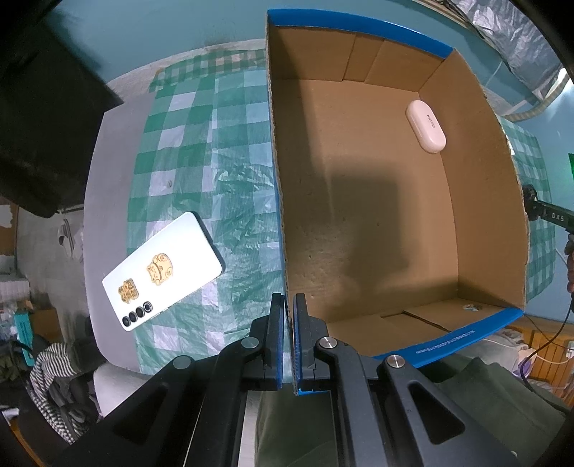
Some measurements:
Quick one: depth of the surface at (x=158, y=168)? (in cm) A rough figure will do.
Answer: 22
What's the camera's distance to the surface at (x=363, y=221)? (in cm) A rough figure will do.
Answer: 22
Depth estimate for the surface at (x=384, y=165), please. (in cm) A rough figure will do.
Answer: 22
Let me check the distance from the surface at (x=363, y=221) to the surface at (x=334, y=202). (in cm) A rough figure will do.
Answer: 4
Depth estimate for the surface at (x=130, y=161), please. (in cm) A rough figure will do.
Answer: 22
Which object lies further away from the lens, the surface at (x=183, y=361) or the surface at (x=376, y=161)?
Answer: surface at (x=376, y=161)
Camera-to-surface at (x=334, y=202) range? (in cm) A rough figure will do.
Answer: 22
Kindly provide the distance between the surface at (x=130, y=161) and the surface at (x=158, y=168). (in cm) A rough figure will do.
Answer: 5
